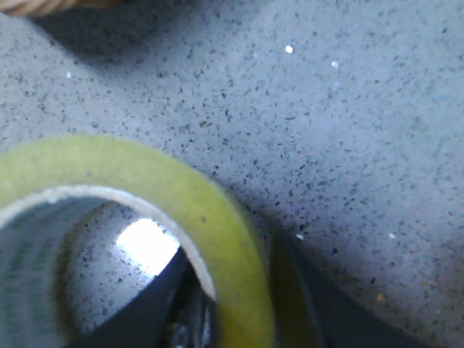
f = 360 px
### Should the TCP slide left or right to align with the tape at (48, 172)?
left

